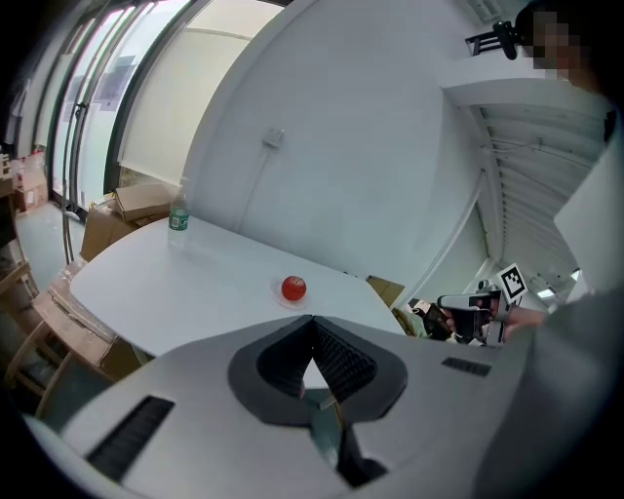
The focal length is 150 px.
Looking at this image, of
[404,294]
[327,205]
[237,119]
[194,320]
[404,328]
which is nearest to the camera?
[194,320]

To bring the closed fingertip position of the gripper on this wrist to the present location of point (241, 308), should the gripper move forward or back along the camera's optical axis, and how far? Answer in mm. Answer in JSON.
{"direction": "forward", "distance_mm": 230}

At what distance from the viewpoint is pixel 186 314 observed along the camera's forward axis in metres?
0.246

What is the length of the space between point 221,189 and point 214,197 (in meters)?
0.052

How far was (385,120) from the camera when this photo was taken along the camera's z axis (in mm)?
635

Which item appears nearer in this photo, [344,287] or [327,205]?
[344,287]

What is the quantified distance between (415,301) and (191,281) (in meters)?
3.079

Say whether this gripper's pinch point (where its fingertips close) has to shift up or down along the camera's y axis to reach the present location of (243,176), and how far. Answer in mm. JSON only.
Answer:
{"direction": "up", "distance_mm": 390}

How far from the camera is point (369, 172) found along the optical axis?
0.760 metres

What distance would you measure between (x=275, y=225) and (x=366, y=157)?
0.632 meters

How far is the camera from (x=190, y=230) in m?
0.485

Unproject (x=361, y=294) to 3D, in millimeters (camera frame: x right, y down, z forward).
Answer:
(254, 237, 706)

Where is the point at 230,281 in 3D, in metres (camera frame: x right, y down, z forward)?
(-0.237, 0.097, 0.397)

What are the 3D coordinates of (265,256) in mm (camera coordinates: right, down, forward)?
(-191, 36, 600)

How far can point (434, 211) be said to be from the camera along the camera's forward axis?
1047 mm

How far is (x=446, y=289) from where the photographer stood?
94.07 inches

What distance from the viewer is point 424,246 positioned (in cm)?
120.4

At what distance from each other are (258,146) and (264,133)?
0.069 metres

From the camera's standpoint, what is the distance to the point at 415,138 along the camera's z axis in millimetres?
719

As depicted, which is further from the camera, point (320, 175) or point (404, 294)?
point (404, 294)

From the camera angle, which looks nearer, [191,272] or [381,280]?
[191,272]

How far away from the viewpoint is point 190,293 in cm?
29.1

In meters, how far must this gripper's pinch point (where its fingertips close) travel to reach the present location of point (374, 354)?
0.062

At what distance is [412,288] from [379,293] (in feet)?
1.903

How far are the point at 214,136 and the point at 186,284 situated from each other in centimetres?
63.0

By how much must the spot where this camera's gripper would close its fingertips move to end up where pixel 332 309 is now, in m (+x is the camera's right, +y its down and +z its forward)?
(0.071, 0.170, 0.400)

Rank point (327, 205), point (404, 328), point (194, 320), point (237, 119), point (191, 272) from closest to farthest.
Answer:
point (194, 320) → point (191, 272) → point (237, 119) → point (327, 205) → point (404, 328)
